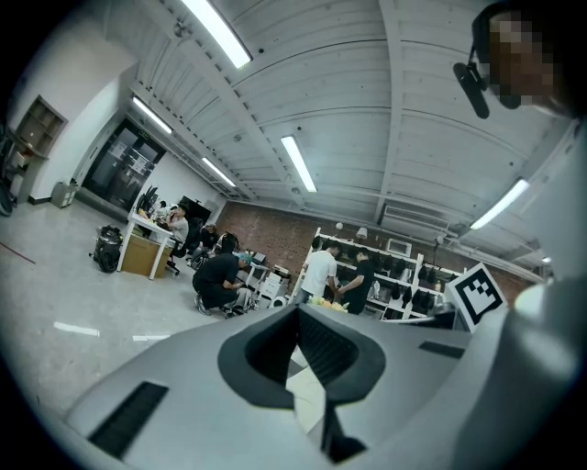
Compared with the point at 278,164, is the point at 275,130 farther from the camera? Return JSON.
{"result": false}
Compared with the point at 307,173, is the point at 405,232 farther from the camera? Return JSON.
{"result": true}
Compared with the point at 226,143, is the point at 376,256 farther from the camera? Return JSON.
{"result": false}
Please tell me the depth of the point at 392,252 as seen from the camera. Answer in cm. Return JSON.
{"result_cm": 212}
